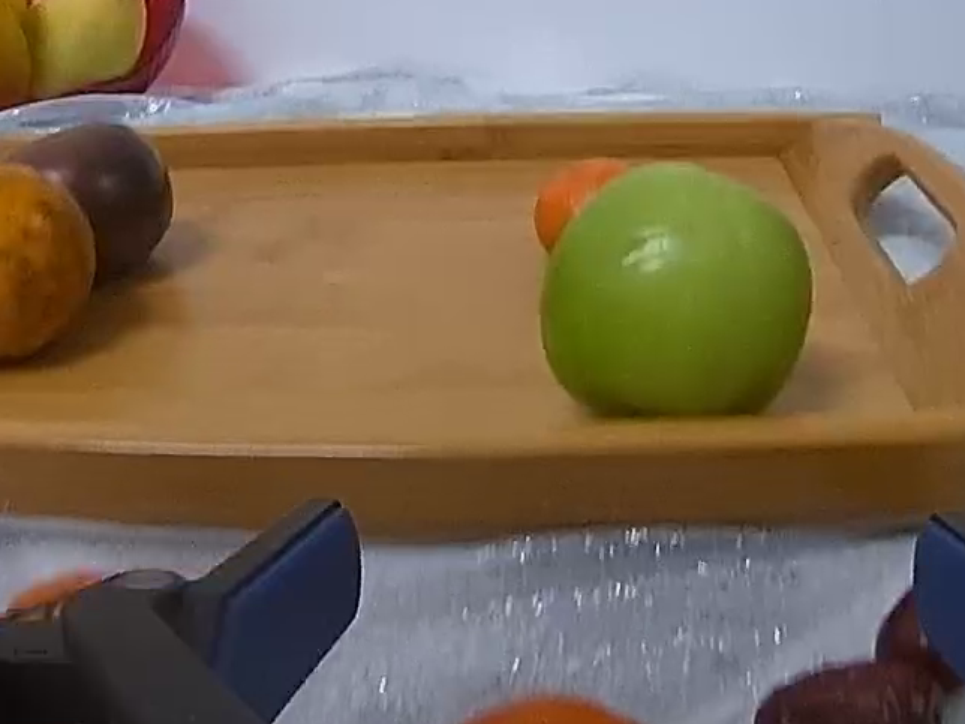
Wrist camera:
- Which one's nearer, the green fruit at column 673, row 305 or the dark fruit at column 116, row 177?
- the green fruit
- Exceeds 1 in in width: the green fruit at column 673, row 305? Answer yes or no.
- yes
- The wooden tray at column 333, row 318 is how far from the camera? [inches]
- ~12.3 in
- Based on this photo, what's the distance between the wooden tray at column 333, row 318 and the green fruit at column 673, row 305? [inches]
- ~5.2 in
